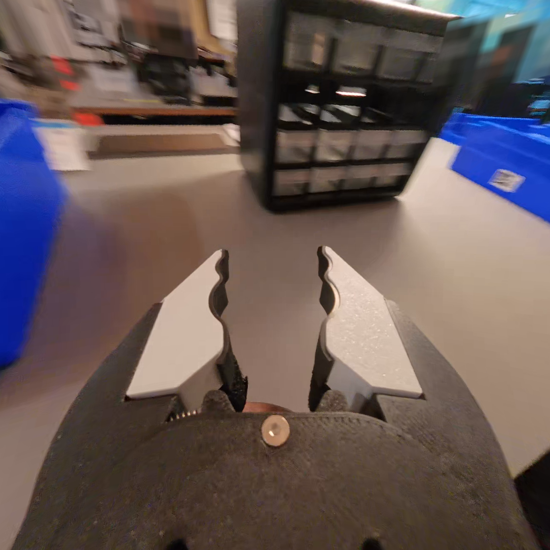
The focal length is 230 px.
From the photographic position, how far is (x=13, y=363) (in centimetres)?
17.1

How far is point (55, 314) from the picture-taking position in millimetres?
200

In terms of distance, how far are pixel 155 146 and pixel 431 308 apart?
556mm

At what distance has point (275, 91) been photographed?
0.767ft

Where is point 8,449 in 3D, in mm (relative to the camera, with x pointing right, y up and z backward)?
(-160, -105, -138)

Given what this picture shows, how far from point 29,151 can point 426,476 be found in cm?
38.2

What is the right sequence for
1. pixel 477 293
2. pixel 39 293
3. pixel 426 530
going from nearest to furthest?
pixel 426 530 → pixel 39 293 → pixel 477 293

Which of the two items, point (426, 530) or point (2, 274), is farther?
point (2, 274)

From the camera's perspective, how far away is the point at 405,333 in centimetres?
7.8

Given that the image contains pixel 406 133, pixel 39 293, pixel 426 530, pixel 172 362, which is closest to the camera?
pixel 426 530

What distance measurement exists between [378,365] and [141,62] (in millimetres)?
2268

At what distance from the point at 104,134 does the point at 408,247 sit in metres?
0.619

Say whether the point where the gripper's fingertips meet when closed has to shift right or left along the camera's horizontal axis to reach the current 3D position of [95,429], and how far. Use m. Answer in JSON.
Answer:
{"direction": "left", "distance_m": 0.042}

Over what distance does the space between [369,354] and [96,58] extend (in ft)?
10.489

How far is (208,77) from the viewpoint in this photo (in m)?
1.782

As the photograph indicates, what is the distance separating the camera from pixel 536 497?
0.161 meters

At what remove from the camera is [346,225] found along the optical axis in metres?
0.343

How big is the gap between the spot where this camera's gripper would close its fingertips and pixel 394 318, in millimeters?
87

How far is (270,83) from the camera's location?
0.758 feet

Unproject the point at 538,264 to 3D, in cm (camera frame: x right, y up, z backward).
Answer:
(36.4, 1.4, -32.0)

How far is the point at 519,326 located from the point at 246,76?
420 millimetres

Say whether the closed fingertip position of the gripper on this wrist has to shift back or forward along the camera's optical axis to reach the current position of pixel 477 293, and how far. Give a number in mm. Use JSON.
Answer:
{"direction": "forward", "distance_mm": 117}

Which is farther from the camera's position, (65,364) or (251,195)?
(251,195)

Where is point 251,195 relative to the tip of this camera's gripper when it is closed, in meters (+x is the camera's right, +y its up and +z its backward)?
(-0.039, 0.114, -0.224)

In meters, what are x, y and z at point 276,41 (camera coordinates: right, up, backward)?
(0.002, 0.210, -0.208)

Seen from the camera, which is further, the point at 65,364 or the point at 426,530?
the point at 65,364

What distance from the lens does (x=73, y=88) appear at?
2177mm
